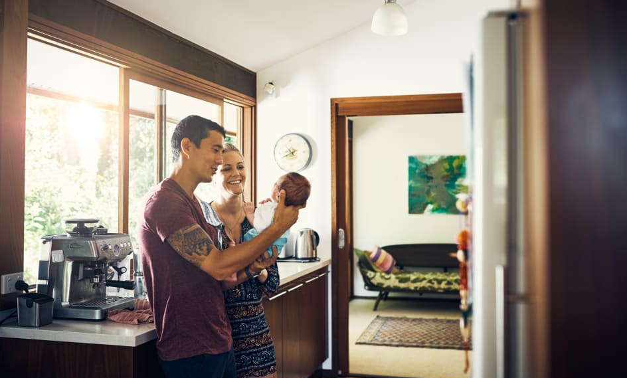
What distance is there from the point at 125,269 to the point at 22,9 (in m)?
1.10

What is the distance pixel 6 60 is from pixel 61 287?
0.89 meters

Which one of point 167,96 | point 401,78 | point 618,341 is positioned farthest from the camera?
point 401,78

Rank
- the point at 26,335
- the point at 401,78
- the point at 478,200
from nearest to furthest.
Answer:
1. the point at 478,200
2. the point at 26,335
3. the point at 401,78

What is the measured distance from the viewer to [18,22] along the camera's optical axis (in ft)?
7.23

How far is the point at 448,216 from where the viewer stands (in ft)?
24.9

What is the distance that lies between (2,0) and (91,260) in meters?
1.04

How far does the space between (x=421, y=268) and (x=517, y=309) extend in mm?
6587

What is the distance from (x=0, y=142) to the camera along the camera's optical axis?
2144 mm

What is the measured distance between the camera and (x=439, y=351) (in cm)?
501

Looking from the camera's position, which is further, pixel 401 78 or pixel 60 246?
pixel 401 78

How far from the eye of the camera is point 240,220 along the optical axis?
2503 mm

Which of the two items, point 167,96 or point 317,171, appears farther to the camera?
point 317,171

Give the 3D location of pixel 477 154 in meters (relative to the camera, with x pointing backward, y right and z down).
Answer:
(-1.08, 0.31, -0.07)

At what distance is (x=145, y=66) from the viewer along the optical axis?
311cm

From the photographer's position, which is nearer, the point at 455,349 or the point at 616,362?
the point at 616,362

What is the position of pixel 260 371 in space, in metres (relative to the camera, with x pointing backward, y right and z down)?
(-2.28, -0.21, 0.73)

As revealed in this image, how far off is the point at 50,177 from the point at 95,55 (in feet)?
3.58

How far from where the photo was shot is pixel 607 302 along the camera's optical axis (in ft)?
2.80

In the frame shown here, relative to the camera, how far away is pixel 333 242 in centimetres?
441

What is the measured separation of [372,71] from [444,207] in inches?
145

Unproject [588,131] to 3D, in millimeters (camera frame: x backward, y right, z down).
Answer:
(-861, 414, -87)

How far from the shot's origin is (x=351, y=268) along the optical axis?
308 inches
